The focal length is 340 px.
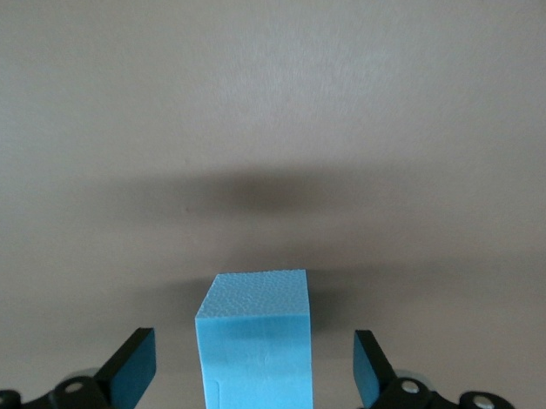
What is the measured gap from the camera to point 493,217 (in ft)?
0.65

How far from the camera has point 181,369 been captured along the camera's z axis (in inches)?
9.08

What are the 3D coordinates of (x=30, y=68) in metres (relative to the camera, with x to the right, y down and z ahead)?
(-0.134, -0.075, 0.187)

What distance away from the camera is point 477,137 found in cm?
18.6

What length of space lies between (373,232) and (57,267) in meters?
0.20

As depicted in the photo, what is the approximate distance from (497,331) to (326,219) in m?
0.14

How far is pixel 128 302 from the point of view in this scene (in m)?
0.22

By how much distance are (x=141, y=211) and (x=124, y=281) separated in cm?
5.0

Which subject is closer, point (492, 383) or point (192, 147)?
point (192, 147)

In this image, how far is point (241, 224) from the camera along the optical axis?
20.5 cm

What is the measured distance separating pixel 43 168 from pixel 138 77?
0.08 meters

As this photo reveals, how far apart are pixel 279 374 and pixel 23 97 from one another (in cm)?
20.4

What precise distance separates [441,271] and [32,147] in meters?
0.26

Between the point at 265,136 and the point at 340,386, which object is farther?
the point at 340,386

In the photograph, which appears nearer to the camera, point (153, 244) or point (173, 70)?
point (173, 70)

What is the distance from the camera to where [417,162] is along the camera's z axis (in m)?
0.19

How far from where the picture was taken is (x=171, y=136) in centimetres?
19.3

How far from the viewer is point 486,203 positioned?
0.641 feet

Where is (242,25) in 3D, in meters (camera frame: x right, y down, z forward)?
(-0.016, -0.094, 0.178)

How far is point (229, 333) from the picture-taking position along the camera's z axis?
0.16 metres

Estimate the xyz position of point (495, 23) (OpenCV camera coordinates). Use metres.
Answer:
(0.115, -0.093, 0.172)
